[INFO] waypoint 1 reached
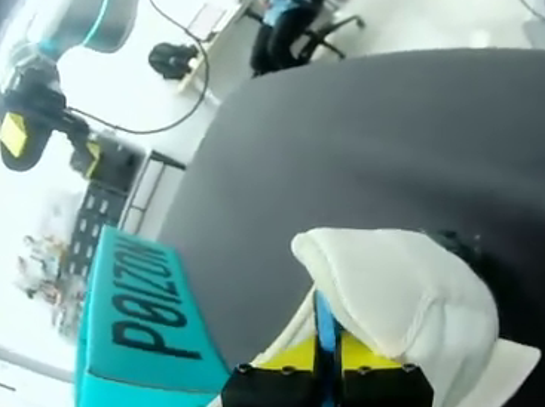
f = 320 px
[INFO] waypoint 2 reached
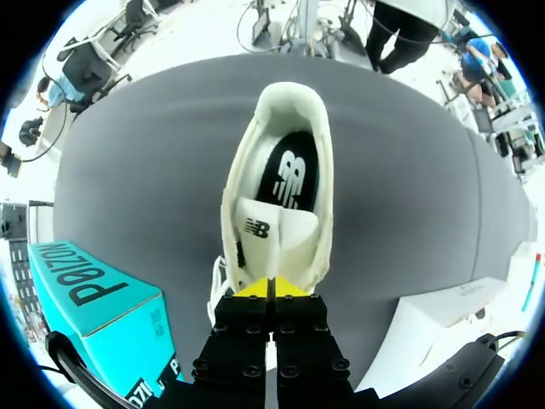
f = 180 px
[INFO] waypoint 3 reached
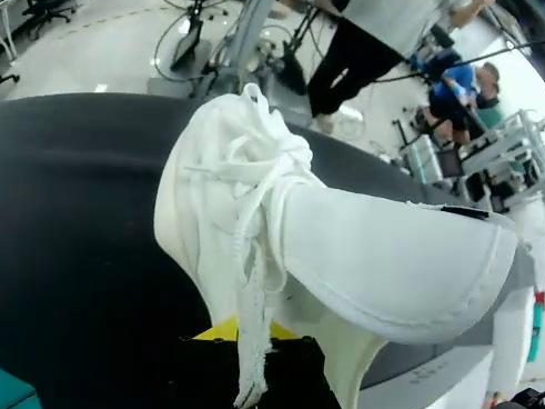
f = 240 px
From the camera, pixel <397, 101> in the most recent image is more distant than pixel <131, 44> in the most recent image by 104.1 centimetres.
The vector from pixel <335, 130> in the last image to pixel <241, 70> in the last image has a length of 87.1 centimetres.
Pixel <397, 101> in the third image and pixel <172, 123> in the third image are 287.2 centimetres apart.
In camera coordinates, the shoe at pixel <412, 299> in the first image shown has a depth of 10.0 centimetres.
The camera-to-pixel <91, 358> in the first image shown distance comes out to 22.6 centimetres.
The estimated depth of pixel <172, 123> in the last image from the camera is 26.8 centimetres.
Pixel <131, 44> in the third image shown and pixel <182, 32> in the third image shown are 67.5 centimetres apart.
